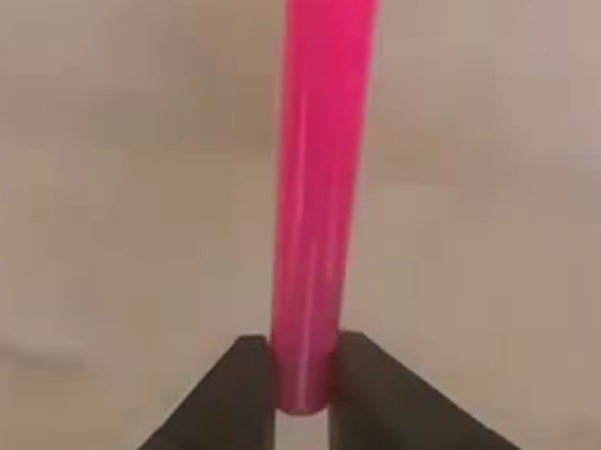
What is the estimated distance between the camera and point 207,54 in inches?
5.64

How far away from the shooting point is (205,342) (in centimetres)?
16.1

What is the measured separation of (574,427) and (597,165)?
61 mm

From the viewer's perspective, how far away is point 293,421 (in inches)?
6.67

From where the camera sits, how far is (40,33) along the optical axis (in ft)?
0.45

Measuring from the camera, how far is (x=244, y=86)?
0.15 meters

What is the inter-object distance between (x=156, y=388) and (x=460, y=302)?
6.8 cm

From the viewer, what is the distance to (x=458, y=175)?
0.511 ft

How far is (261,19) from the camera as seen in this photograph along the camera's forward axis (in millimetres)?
142

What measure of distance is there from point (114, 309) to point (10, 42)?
0.06m

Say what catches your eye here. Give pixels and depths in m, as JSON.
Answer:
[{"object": "pink marker", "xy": [321, 91], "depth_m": 0.086}]

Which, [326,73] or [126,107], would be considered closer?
[326,73]

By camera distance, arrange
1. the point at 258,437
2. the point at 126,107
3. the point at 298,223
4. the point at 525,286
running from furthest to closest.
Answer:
the point at 525,286
the point at 126,107
the point at 298,223
the point at 258,437

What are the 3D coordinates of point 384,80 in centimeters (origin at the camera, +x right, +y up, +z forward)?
(1.6, 2.8, 14.8)

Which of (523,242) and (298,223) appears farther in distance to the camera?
(523,242)

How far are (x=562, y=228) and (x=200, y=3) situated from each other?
0.09m

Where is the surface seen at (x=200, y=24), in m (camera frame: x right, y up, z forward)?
(-0.019, 0.038, 0.141)

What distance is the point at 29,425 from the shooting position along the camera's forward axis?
162 millimetres
